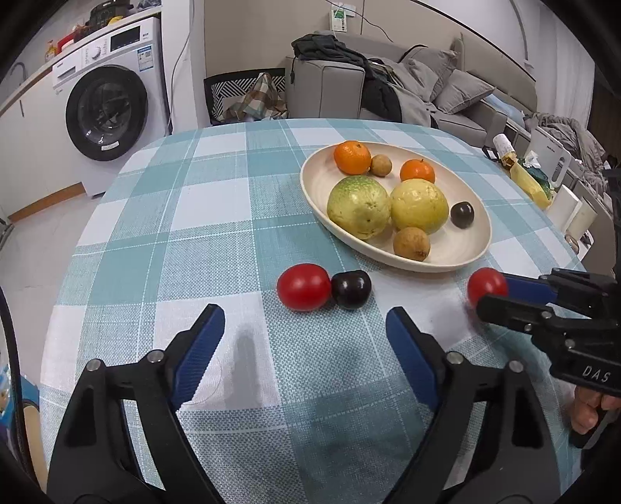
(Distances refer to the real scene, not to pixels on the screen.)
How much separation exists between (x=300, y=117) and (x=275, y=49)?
2.000 ft

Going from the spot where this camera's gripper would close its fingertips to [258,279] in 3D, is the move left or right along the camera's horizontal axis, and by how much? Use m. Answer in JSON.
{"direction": "left", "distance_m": 0.031}

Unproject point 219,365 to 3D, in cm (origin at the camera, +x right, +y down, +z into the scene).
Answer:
(-4.9, 7.0, 11.8)

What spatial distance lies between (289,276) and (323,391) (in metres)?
0.07

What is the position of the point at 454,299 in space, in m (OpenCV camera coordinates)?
(0.117, 0.044, 0.154)

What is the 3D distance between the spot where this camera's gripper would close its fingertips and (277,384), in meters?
0.05

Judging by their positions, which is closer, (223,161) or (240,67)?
(223,161)

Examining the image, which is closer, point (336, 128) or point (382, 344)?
point (382, 344)

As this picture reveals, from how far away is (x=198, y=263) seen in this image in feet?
0.55

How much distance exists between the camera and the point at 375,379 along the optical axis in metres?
0.12

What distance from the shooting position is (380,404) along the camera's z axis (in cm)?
10.6

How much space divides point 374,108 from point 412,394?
1020mm

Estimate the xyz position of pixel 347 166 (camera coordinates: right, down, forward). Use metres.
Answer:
(0.046, -0.081, 0.241)

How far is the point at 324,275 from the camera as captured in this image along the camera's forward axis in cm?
13.9

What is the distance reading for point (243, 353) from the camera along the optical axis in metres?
0.12

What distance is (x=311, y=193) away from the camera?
0.704ft

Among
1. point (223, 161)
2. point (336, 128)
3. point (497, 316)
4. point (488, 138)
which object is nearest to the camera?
point (497, 316)

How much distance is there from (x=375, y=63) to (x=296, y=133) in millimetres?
843

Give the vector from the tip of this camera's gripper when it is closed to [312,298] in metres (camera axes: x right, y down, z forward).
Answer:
(0.005, -0.003, 0.002)

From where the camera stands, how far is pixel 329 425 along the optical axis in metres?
0.10

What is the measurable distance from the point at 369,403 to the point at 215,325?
0.302 feet

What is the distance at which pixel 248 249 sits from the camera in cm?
18.0

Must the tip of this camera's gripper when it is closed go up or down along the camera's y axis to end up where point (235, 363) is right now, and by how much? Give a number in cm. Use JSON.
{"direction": "down", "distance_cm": 3.4}

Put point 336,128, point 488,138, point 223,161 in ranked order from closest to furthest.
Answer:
point 223,161
point 336,128
point 488,138

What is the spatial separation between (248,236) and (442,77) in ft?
4.83

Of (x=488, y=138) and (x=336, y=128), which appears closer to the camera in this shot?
(x=336, y=128)

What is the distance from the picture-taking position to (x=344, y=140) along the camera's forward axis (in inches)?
13.40
